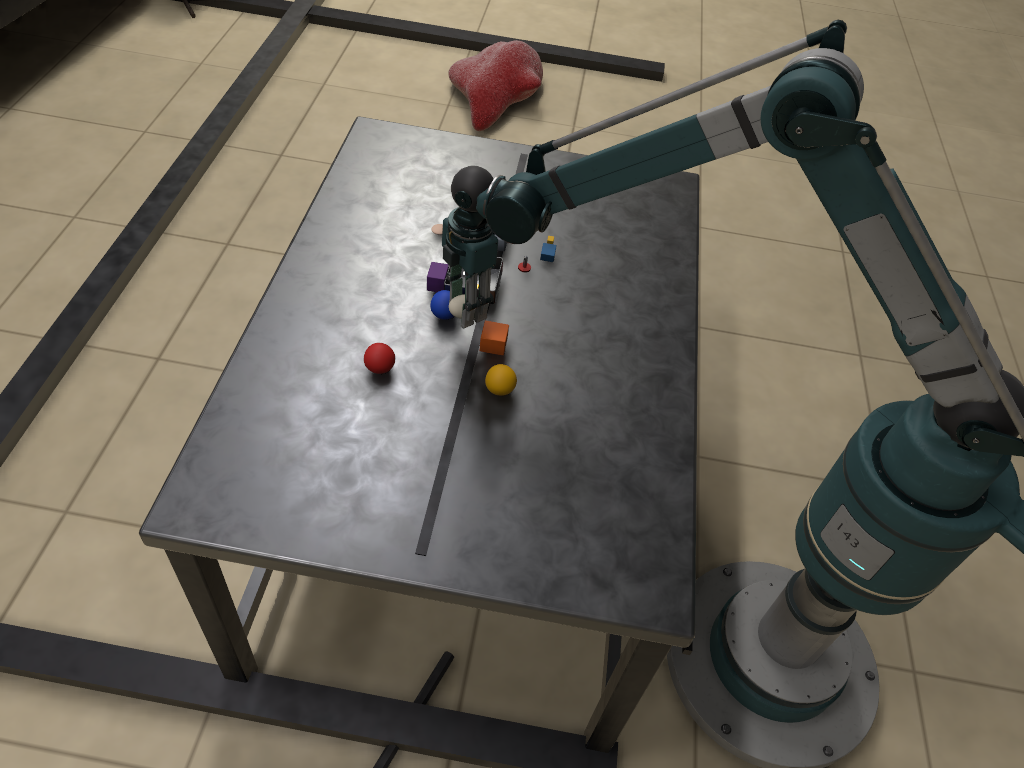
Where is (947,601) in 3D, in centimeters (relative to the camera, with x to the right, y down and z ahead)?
(127.1, 63.5, 239.1)

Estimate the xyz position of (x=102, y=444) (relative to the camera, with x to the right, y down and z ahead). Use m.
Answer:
(-1.238, 0.183, 2.475)

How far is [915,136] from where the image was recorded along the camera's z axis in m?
4.067

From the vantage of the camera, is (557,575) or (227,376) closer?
(557,575)

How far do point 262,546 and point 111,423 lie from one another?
134.7 cm

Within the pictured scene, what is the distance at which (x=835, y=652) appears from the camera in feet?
6.840

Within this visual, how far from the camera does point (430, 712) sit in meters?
2.004

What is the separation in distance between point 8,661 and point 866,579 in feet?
6.482

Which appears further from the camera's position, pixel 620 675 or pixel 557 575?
pixel 620 675

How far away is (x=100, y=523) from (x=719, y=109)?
1.993 m

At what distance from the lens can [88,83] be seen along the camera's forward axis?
146.02 inches

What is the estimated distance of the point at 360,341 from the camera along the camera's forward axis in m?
1.790

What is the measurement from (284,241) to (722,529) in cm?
192.1

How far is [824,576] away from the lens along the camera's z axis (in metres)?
1.666

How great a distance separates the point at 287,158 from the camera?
3.482 metres

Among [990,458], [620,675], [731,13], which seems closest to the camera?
[990,458]

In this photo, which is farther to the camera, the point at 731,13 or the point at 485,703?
the point at 731,13

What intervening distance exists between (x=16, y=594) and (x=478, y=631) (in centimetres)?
121.8

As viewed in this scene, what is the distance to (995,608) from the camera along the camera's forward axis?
2.390 metres

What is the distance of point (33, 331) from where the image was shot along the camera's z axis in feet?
8.980

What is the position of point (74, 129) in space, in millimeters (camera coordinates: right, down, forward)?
(-1858, -1081, 3477)

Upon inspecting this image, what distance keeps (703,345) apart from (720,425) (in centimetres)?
36.7

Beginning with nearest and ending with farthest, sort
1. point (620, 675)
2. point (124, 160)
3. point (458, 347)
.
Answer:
point (620, 675) → point (458, 347) → point (124, 160)
